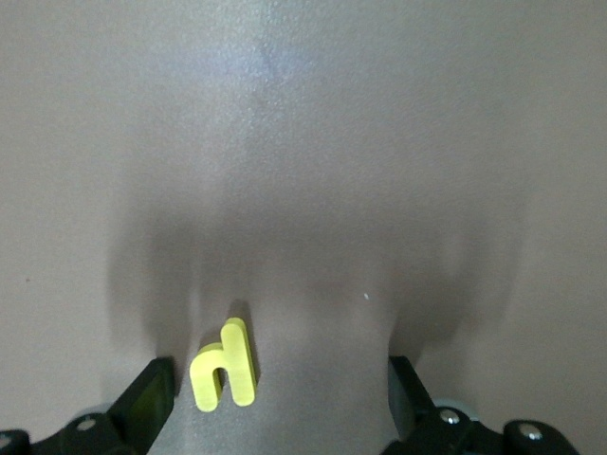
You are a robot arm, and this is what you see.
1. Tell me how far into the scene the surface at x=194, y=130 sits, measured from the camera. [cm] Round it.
13
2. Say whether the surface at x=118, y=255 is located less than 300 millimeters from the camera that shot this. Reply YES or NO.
YES
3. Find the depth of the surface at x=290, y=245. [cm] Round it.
14
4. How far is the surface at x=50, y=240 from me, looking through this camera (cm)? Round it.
14
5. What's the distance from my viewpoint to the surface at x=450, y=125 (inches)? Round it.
5
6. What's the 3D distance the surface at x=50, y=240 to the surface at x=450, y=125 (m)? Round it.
0.15
